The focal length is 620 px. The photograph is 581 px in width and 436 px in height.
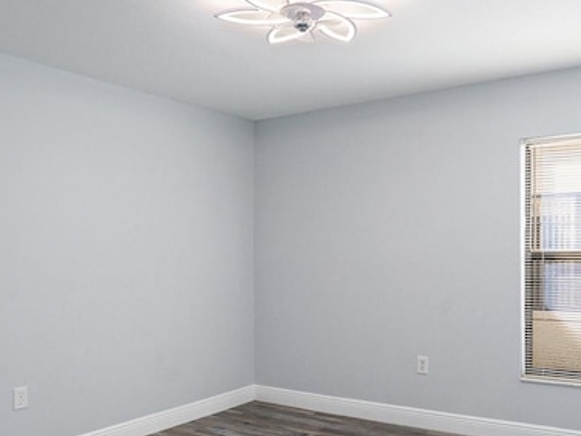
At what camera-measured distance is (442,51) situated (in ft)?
11.7

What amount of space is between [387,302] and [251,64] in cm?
198

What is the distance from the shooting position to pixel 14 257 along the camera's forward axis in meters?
3.71

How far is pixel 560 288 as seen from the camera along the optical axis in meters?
3.88

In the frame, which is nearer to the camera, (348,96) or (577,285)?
(577,285)

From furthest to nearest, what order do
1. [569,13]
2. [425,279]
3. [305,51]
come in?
[425,279], [305,51], [569,13]

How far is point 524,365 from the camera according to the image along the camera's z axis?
3.94m

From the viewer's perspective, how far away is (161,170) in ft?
15.1

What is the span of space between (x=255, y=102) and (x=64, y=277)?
6.22ft

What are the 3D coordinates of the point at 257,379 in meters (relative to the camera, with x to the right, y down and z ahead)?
(-0.28, 1.40, 5.32)

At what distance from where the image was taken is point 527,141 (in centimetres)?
399

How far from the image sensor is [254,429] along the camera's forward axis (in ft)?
14.6

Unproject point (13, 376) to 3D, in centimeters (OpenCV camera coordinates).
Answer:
(-158, 91, 366)

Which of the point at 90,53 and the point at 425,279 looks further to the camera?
the point at 425,279

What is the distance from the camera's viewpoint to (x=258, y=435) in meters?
4.28

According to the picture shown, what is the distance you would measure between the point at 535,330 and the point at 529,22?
1980 mm

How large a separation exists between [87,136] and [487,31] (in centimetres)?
255

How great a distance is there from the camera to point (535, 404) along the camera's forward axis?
3.87 metres

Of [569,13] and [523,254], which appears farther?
[523,254]

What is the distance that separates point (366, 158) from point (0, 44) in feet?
8.22

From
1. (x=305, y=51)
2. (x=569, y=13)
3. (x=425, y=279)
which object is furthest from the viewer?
(x=425, y=279)

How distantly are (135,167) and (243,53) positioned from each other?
1.26 m

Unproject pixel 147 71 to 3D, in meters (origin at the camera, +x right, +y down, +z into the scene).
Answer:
(-0.89, -0.92, 4.06)
